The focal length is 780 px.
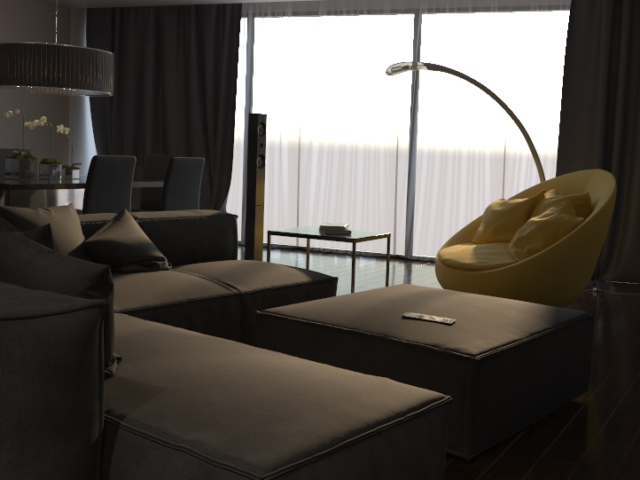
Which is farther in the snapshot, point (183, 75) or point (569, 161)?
point (183, 75)

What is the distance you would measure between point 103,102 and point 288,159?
2392mm

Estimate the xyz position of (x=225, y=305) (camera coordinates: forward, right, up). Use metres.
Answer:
(3.59, -0.42, -0.29)

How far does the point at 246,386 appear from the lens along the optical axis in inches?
82.7

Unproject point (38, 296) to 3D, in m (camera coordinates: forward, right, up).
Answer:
(1.86, -0.63, -0.13)

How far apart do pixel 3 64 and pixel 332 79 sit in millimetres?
3306

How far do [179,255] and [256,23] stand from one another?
4.61 m

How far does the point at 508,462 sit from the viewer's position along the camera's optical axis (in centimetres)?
267

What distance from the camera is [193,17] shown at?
838 centimetres

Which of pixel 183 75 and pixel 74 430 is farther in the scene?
pixel 183 75

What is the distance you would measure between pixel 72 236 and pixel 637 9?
504 centimetres

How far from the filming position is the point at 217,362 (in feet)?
7.57

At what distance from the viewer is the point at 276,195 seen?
8.39m

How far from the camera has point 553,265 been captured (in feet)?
14.9

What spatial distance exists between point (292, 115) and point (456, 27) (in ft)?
6.43

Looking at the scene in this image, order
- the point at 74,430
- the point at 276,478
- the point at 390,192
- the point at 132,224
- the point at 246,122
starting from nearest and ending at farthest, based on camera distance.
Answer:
the point at 276,478
the point at 74,430
the point at 132,224
the point at 390,192
the point at 246,122

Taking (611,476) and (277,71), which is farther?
(277,71)

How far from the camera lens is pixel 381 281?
644 cm

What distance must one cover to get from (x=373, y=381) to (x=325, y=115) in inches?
239

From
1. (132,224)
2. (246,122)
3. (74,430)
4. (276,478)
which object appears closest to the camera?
(276,478)

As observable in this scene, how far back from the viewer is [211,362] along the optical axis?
2.31 metres

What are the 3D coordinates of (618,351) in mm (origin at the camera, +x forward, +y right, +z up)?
(4217, 1656, -626)

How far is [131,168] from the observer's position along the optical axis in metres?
5.43
